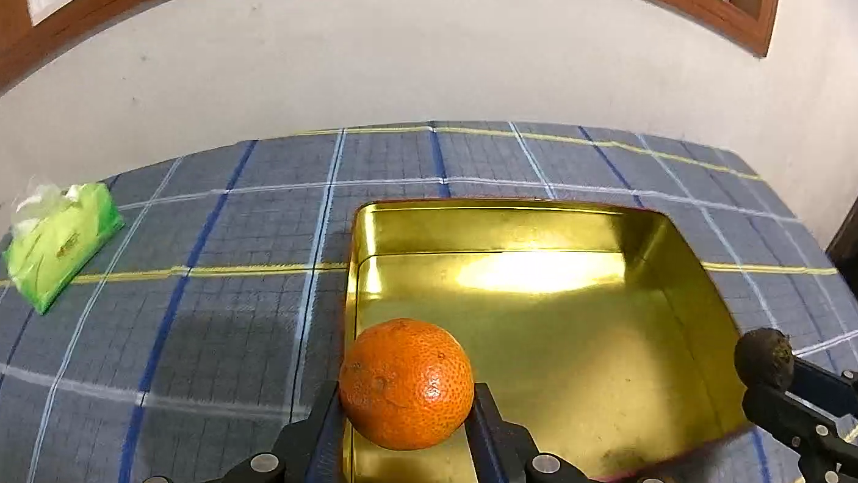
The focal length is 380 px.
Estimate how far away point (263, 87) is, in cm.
46.6
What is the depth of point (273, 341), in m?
0.23
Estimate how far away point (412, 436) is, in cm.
9.8
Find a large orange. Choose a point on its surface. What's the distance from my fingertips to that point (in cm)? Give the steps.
Where the fingertips would meet: at (402, 392), depth ≈ 13.1 cm
Large orange: at (406, 375), depth ≈ 9.9 cm
Forward = object depth - fingertip depth = 9.9 - 13.1 = -3.2 cm
Right of the fingertips ≈ 0.1 cm
Down from the fingertips ≈ -1.3 cm
Total distance = √(forward² + right² + down²) = √((-3.2)² + 0.1² + (-1.3)²) = 3.5 cm
